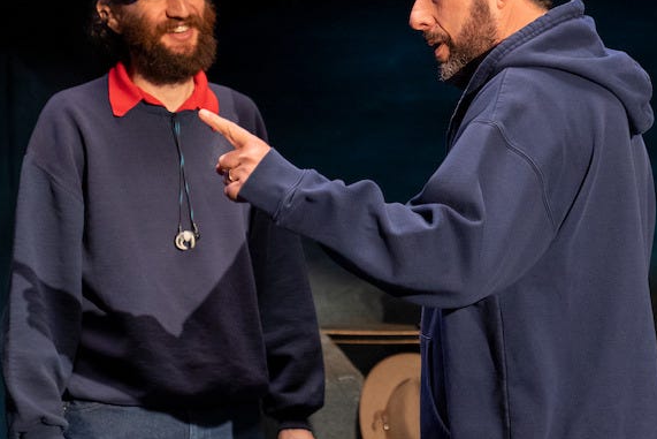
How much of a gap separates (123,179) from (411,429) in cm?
152

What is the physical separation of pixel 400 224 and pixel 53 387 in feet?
3.74

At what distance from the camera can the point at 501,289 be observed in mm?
2461

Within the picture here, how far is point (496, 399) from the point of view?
8.23 ft

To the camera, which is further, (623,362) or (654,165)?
(654,165)

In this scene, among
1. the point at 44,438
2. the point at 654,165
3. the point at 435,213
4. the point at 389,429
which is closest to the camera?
the point at 435,213

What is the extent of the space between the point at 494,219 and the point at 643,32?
3.66 metres

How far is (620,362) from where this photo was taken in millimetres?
2520

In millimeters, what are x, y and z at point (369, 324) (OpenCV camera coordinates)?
(141, 357, 5174)

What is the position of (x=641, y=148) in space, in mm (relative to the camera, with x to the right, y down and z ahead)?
(567, -129, 2731)

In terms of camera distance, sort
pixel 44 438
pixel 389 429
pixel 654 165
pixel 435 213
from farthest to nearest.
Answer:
pixel 654 165, pixel 389 429, pixel 44 438, pixel 435 213

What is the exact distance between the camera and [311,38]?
666 centimetres

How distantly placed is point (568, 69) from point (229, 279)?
1.12m

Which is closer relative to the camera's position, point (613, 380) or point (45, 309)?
point (613, 380)

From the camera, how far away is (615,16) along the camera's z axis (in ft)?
19.4

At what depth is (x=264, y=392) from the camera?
3.47 meters

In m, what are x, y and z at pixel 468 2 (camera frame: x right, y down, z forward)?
(0.25, -0.39, 2.69)

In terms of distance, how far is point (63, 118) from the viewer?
338cm

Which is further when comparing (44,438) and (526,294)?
(44,438)

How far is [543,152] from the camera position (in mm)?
2452

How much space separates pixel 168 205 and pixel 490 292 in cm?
116

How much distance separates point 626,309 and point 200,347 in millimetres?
1130

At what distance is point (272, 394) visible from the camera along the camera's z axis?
361 cm
